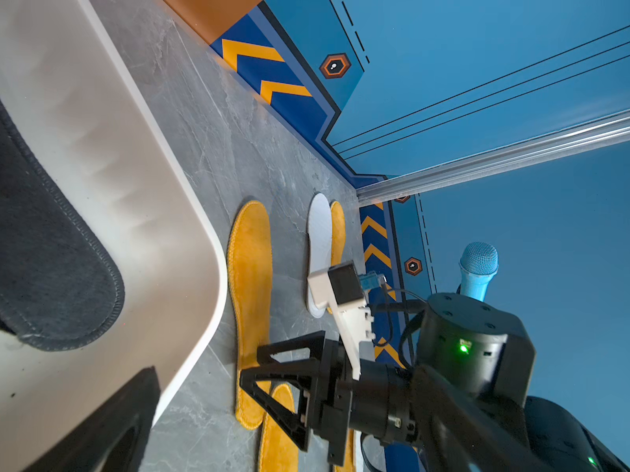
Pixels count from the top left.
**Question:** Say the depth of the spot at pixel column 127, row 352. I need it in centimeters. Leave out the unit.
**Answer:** 16.6

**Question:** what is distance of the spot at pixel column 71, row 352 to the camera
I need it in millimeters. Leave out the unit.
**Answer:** 153

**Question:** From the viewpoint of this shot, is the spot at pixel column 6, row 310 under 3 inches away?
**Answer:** No

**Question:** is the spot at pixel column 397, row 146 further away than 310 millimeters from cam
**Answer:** Yes

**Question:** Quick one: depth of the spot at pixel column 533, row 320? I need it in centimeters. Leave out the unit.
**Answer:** 62.0

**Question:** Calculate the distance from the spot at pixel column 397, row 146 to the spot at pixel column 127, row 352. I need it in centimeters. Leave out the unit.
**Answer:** 62.0

